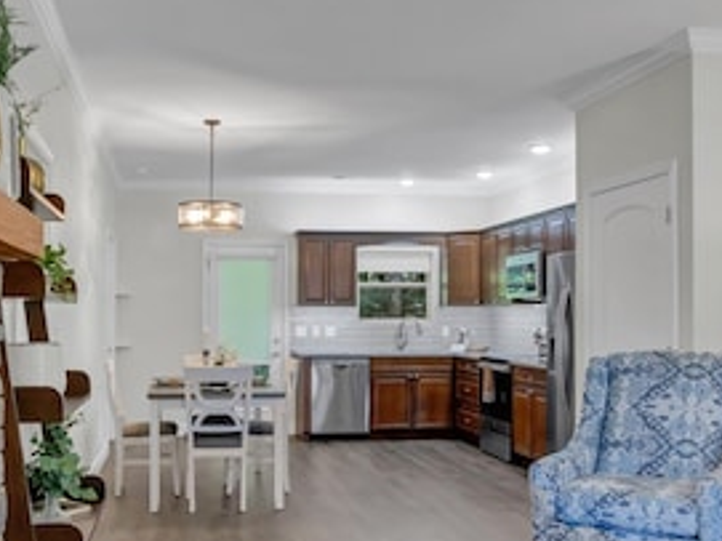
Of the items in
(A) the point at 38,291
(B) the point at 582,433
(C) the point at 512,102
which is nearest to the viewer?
(A) the point at 38,291

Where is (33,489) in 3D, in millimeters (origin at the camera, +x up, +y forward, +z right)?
(-773, 2921, -1163)

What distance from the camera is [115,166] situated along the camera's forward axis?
7.59 metres

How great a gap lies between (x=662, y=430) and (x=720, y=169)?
1.44 m

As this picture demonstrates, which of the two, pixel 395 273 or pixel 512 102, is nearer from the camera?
pixel 512 102

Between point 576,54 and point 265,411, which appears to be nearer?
point 576,54

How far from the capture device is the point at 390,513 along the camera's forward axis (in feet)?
17.3

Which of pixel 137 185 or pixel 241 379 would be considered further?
pixel 137 185

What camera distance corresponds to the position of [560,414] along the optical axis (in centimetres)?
616

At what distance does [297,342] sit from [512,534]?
4.54 metres

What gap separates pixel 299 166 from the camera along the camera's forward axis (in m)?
7.90

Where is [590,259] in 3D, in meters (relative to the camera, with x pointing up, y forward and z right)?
(0.05, 5.49, 1.39)

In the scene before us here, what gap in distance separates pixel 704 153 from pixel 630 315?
105cm

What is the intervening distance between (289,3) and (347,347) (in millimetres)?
5646

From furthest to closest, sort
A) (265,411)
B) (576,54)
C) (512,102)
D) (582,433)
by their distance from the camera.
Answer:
(265,411) → (512,102) → (576,54) → (582,433)

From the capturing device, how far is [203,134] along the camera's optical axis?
21.1ft

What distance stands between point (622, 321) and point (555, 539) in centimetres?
204

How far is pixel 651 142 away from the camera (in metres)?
4.88

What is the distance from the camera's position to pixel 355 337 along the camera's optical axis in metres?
9.14

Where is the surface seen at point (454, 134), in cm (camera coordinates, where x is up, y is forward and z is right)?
(99, 658, 67)

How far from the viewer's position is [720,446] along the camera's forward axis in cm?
374

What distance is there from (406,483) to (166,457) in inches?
76.7

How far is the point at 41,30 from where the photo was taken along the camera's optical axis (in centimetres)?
379
